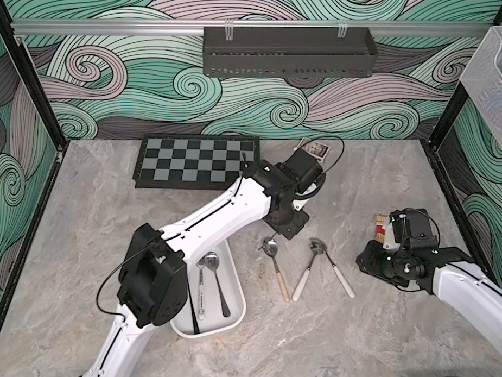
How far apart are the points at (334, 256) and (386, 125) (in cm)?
49.9
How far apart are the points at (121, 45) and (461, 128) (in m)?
0.985
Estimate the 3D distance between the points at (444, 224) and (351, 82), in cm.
46.0
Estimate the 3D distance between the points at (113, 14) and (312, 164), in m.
0.630
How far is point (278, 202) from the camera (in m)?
0.651
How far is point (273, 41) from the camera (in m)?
0.983
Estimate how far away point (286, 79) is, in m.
1.128
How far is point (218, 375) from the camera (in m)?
0.808
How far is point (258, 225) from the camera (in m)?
1.046
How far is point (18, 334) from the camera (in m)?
0.862
